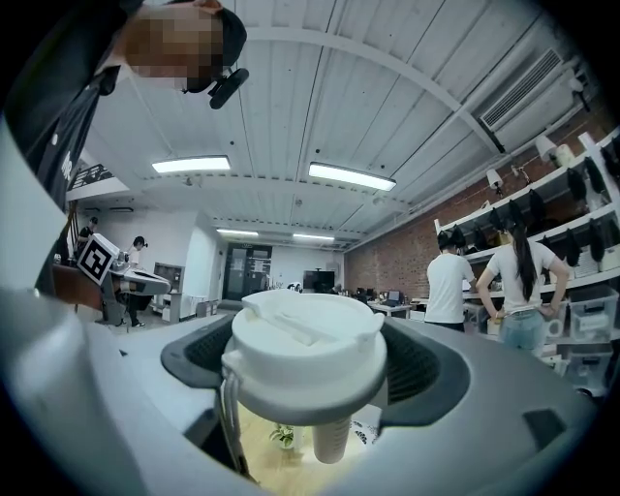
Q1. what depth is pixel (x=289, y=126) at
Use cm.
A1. 157 centimeters

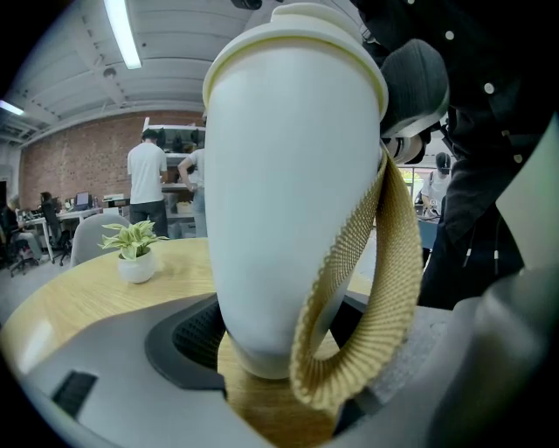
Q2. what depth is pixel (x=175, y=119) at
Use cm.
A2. 183 centimeters

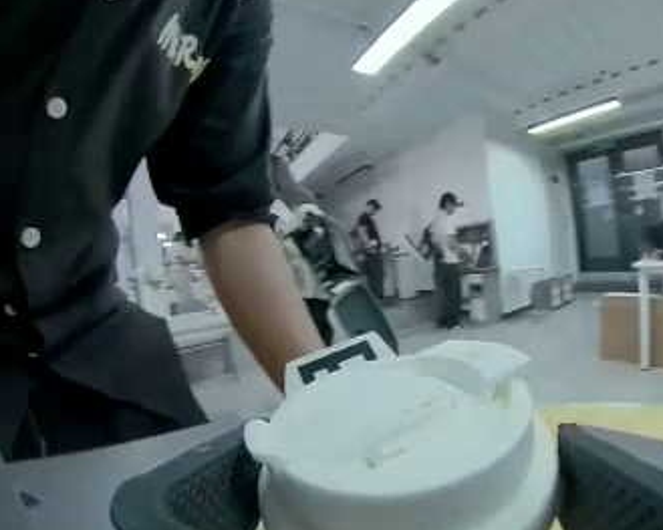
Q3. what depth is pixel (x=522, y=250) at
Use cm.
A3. 396 centimeters

